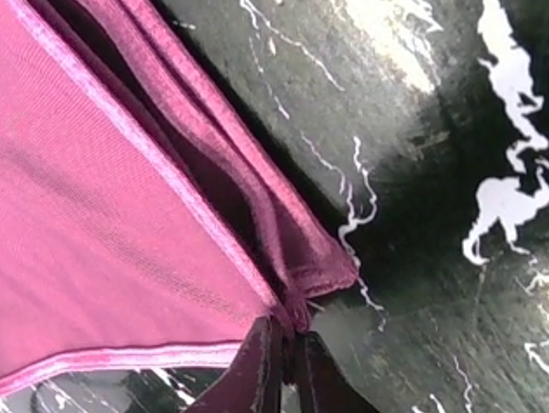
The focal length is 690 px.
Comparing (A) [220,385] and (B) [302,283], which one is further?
(B) [302,283]

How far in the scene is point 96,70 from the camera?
0.416 ft

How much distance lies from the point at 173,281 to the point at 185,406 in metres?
0.09

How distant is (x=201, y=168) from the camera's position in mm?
132

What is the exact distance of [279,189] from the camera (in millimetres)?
126

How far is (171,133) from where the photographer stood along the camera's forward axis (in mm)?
130

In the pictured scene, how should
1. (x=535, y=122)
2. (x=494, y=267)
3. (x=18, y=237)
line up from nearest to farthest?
1. (x=535, y=122)
2. (x=494, y=267)
3. (x=18, y=237)

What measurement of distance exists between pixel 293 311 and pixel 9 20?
0.08 metres

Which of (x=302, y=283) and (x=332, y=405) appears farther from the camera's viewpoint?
(x=302, y=283)

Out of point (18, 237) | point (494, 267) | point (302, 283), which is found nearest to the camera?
point (494, 267)

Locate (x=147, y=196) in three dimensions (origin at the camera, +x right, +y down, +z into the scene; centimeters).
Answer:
(-2.6, -0.2, 14.4)

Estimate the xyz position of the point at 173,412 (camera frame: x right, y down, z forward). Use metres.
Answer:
(-0.038, 0.078, 0.255)

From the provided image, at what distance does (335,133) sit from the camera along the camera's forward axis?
4.51 inches

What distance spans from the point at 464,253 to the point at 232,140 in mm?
46

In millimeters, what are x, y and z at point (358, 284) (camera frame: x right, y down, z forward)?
(17, 16, 138)

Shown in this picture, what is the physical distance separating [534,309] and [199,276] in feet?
0.24

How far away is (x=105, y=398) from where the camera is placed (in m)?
0.29

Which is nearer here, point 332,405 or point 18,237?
point 332,405

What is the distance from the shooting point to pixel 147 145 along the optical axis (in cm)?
13.1

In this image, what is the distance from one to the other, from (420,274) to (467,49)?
4.8cm

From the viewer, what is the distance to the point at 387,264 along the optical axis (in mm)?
129

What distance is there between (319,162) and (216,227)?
2.7 centimetres

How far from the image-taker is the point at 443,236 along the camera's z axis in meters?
0.12
